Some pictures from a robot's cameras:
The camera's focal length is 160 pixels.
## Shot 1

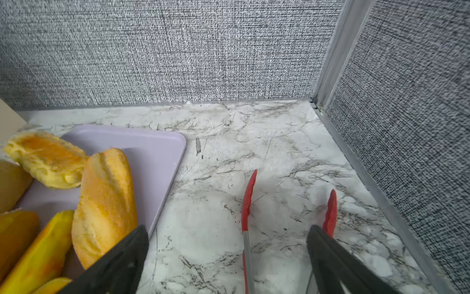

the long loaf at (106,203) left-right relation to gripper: left
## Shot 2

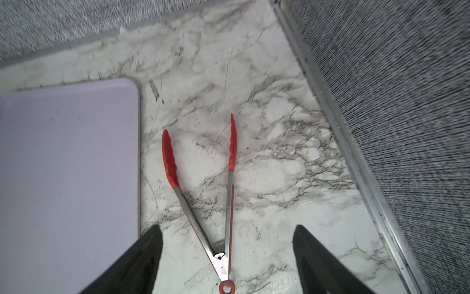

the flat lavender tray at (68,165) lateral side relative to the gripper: left
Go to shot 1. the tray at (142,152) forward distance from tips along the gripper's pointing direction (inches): 9
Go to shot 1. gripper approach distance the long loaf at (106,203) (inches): 4
